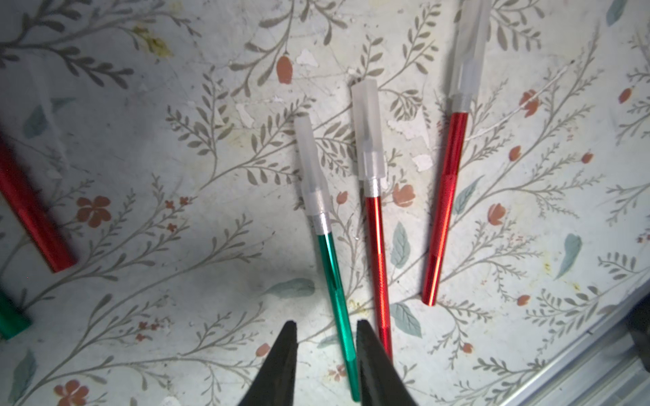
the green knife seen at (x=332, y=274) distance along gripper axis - 2 centimeters
